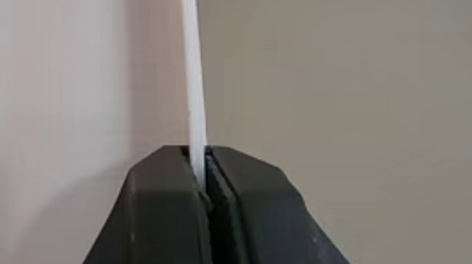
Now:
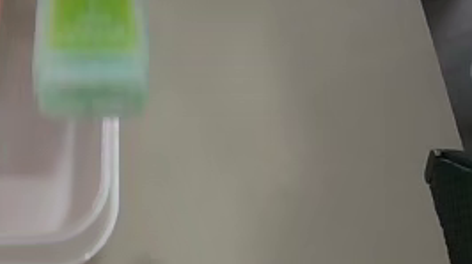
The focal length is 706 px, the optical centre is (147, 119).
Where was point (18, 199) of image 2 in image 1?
out of view
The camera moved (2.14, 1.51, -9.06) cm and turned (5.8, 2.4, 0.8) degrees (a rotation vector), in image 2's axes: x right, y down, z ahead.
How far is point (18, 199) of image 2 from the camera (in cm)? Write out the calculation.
In image 1: out of view, so can't triangulate
Estimated depth ≈ 18.7 cm
